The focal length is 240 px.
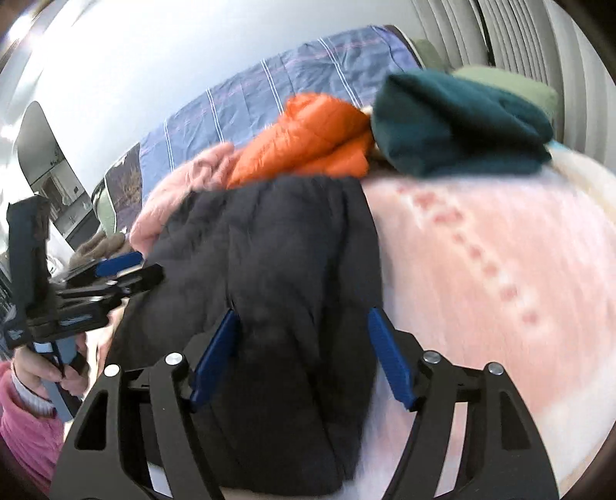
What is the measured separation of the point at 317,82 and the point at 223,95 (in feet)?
1.54

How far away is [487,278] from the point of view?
0.431 feet

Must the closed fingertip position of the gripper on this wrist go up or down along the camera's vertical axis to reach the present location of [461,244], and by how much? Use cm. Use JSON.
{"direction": "up", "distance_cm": 4.2}

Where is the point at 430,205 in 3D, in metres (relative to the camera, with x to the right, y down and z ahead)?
(0.124, -0.045, 0.208)

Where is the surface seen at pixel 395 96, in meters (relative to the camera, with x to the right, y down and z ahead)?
(0.100, -0.169, 0.207)

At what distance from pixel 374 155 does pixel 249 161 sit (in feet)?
0.60

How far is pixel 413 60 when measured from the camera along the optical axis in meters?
0.76

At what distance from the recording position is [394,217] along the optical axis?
221 millimetres

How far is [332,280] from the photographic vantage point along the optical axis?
156 millimetres

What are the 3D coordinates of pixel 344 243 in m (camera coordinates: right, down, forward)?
(0.030, -0.006, 0.175)

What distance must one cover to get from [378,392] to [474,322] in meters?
0.07

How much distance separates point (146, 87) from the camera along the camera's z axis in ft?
3.16

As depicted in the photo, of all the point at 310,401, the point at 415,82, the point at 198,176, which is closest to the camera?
the point at 310,401

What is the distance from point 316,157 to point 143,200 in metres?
1.17

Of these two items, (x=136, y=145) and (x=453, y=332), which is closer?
(x=453, y=332)

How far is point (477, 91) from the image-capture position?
17.7 cm

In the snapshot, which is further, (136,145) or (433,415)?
(136,145)

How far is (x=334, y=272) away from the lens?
15.9cm

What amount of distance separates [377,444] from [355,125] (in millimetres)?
369

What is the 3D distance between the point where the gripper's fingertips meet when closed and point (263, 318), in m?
0.02

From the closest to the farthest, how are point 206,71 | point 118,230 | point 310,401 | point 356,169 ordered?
point 310,401, point 356,169, point 206,71, point 118,230

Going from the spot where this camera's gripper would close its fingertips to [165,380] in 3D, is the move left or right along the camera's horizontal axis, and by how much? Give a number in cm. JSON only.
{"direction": "left", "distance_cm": 4.5}

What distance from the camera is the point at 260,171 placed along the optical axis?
0.32 metres

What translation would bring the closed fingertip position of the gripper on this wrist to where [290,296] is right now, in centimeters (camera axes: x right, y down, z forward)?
(-0.9, -1.0, 0.9)

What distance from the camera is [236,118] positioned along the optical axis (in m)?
0.98

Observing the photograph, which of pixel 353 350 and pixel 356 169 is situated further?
pixel 356 169

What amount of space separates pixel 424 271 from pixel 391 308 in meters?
0.04
